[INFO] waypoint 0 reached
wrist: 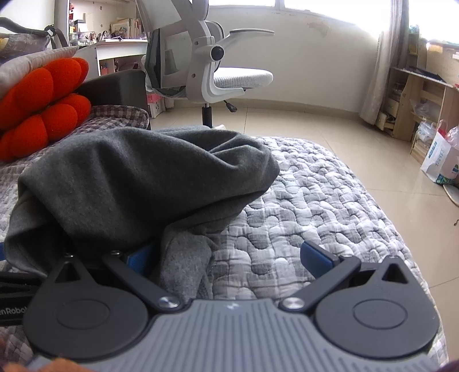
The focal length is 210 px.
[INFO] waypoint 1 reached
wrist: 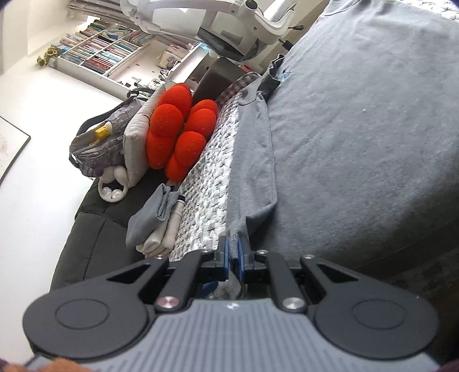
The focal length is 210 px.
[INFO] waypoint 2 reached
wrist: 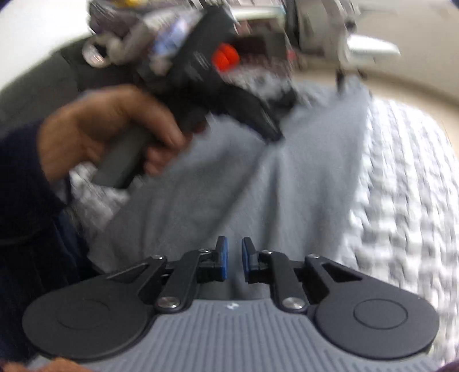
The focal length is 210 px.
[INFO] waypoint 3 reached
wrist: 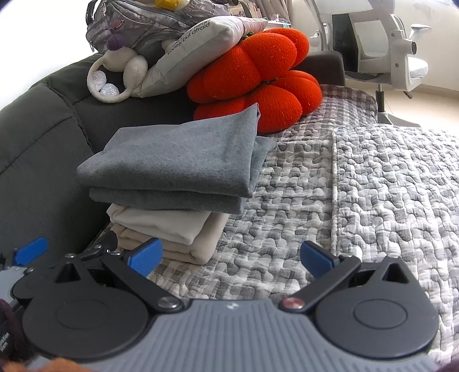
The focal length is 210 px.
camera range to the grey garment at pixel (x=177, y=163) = 22.5 cm
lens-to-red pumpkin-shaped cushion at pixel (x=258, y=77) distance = 44.6 cm
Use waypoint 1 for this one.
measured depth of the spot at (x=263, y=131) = 32.7 cm
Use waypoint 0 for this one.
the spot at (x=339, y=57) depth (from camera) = 164.1 cm
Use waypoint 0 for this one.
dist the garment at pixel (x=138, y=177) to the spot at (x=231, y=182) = 5.3 cm
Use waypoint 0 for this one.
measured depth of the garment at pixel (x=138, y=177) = 10.5 cm
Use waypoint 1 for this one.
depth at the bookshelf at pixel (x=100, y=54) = 137.3 cm
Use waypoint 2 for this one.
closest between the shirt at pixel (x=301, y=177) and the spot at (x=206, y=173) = The shirt at pixel (x=301, y=177)
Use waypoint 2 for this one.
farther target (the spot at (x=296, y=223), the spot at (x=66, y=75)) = The spot at (x=66, y=75)
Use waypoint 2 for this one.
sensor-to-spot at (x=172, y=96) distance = 15.3 cm
